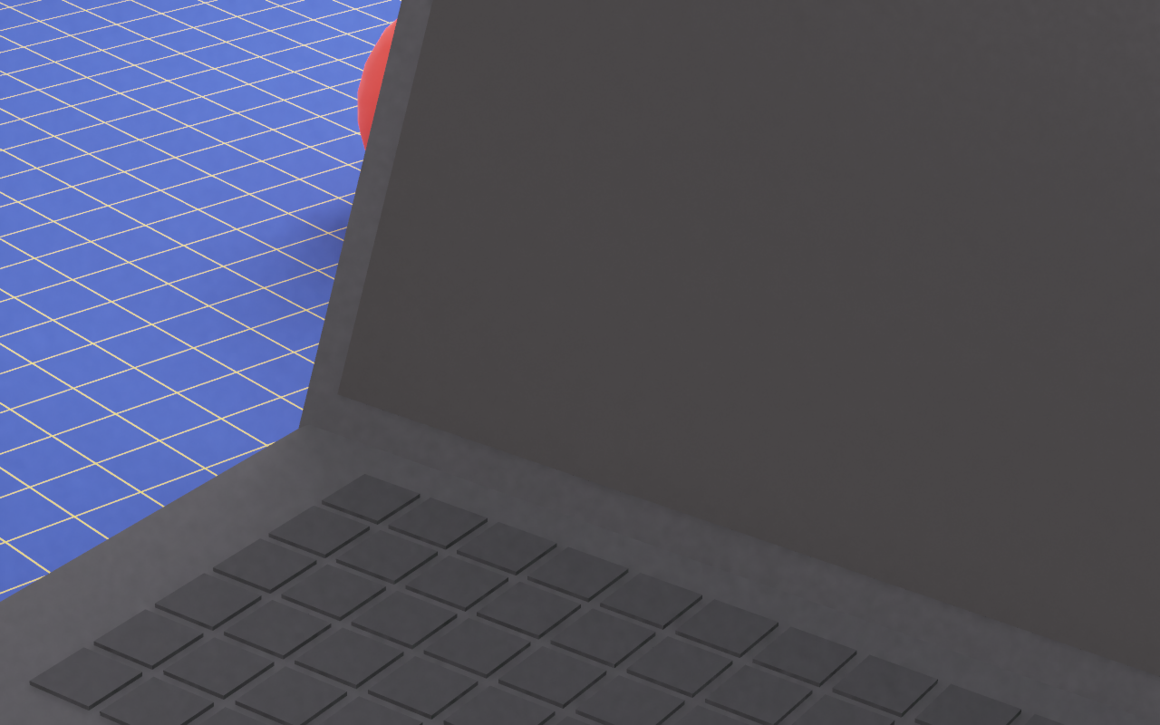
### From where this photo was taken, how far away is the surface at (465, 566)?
It's 61.6 centimeters away.

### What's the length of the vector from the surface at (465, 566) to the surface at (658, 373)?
6.1 centimeters or so.

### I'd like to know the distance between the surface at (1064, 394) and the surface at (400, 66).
About 18.3 centimeters.

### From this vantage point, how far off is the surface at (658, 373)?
Its depth is about 62.9 centimeters.

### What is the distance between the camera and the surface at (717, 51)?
Its depth is about 62.4 centimeters.

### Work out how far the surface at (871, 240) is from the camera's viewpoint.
Roughly 60.4 centimeters.

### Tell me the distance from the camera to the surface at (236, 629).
About 59.0 centimeters from the camera.

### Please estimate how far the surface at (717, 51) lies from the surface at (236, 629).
They're about 16.5 centimeters apart.

